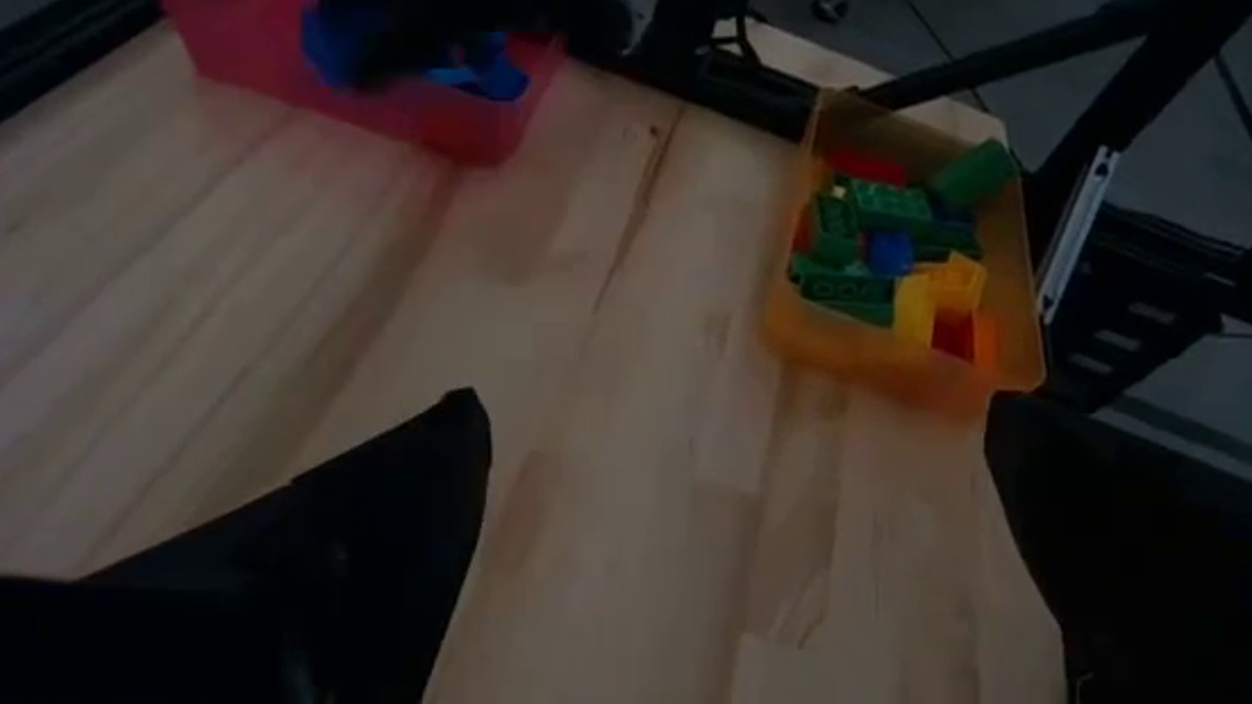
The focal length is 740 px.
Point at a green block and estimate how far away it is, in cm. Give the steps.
Location: (978, 173)
Edge pixels: (941, 197), (1009, 156)
Size in pixels = √((1009 - 941)² + (197 - 156)²) = 79 px
Physical size ≈ 6.6 cm
Depth = focal length · physical size / size in pixels = 740 · 6.6 / 79 = 61.8 cm
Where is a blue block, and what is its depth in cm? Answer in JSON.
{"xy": [891, 246], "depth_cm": 54.4}
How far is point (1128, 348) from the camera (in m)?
0.737
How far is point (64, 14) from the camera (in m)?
0.504
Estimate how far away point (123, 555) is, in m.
0.333
